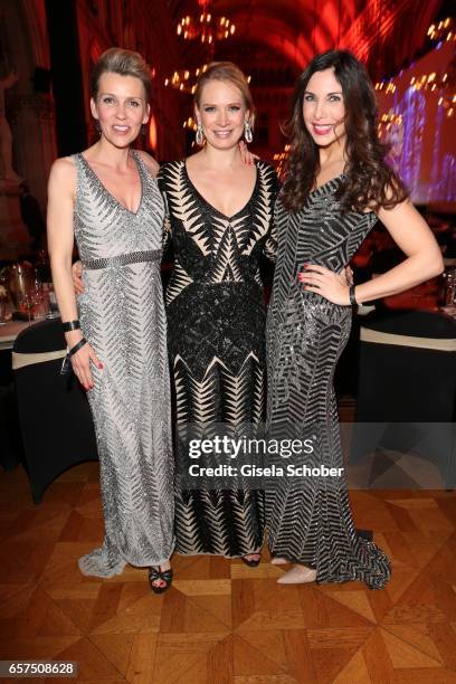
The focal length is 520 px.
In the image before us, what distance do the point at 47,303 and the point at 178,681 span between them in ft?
7.67

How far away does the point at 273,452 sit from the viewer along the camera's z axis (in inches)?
80.4

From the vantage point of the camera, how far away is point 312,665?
1804mm

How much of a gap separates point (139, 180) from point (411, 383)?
186 centimetres

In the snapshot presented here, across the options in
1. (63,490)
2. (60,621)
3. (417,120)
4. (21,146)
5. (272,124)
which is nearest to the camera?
(60,621)

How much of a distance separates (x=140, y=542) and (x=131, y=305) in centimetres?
100

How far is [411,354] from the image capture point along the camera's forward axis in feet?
9.28

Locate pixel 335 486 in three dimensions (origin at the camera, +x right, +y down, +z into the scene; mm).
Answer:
(418, 561, 2004)

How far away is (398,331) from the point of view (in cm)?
282

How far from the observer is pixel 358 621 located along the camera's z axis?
199 cm

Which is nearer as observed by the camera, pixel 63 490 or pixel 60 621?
pixel 60 621

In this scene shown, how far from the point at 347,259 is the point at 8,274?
233cm

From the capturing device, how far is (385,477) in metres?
3.06

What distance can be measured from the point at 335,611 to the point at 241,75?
6.72ft

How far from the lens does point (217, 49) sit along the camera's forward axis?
17750mm

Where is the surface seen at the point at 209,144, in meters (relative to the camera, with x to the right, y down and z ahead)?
(-0.07, -0.73, 1.92)

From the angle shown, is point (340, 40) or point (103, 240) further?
point (340, 40)

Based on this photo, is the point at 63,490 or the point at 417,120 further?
the point at 417,120

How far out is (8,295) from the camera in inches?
128

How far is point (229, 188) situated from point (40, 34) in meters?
5.50

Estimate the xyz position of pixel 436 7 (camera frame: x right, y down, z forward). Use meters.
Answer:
(3.42, -5.50, 8.50)

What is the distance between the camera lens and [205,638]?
193cm

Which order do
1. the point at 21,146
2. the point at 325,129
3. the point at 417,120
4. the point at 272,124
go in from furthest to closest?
1. the point at 272,124
2. the point at 417,120
3. the point at 21,146
4. the point at 325,129
